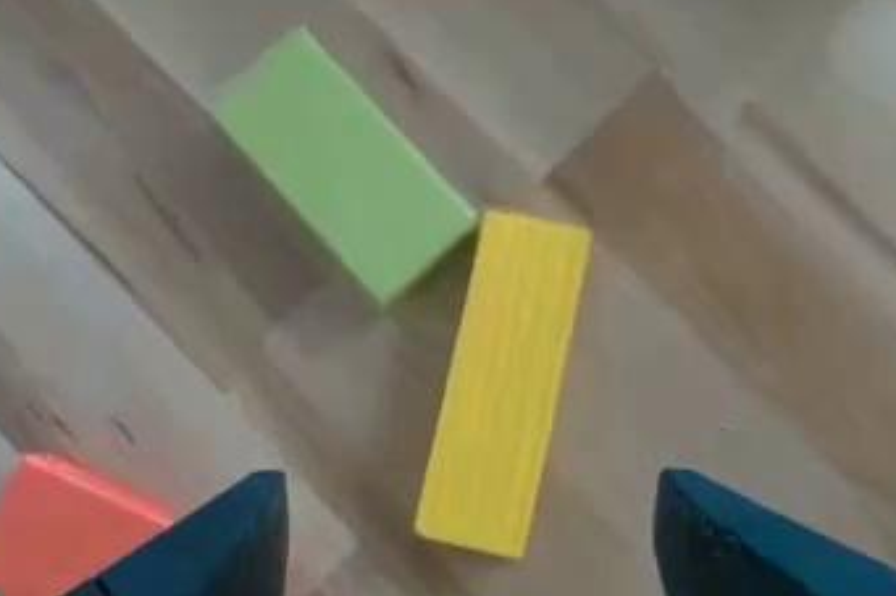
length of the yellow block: 7.2 cm
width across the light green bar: 2.9 cm
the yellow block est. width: 2.4 cm
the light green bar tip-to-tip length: 6.1 cm
